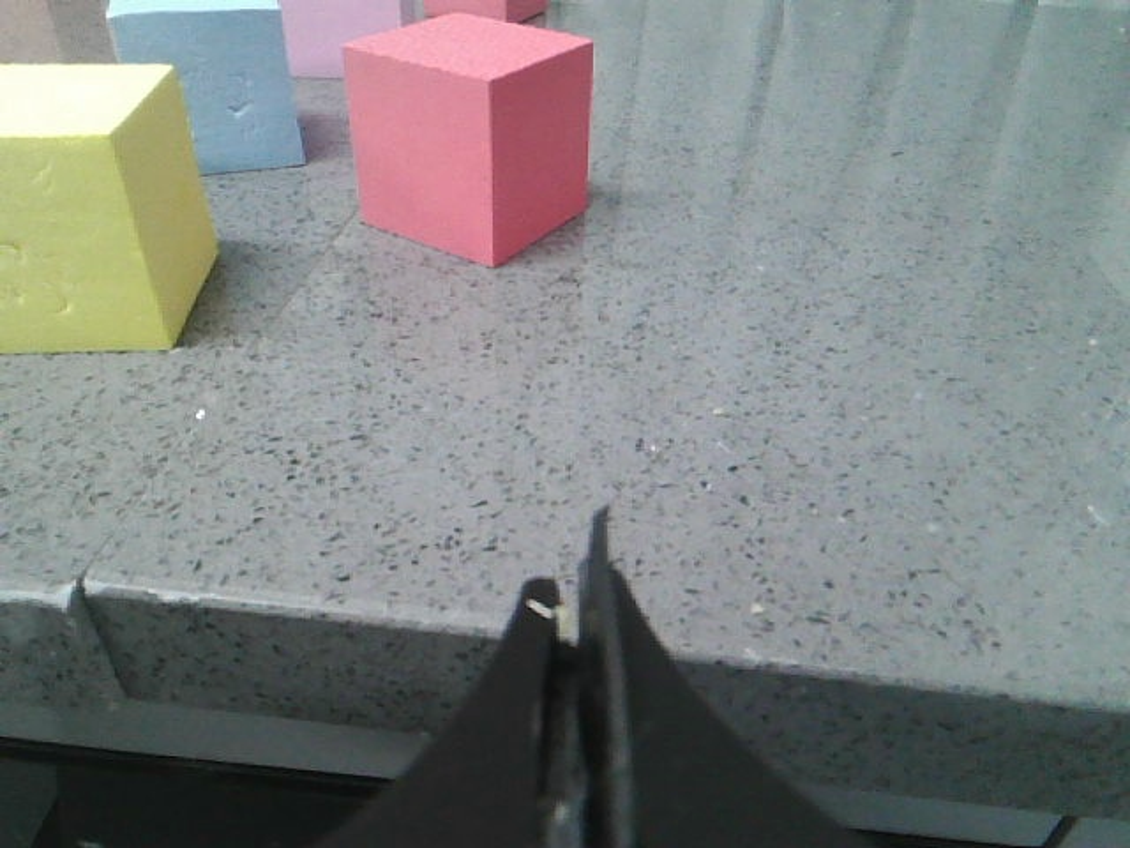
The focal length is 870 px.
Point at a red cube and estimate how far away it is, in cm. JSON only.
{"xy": [468, 105], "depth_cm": 26.5}
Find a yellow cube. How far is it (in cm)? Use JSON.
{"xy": [108, 237], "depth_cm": 22.5}
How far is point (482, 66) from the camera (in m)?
0.269
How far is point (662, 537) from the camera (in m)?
0.193
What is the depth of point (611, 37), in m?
0.547
